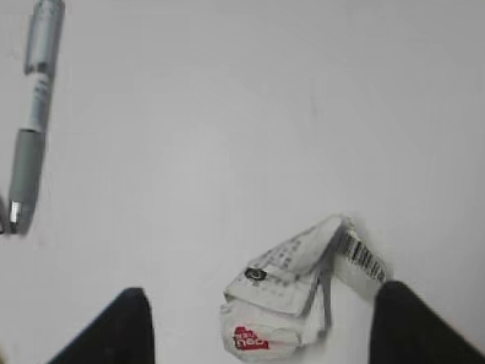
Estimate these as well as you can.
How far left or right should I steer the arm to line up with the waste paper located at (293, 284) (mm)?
15 to the right
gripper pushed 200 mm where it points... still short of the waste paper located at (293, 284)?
no
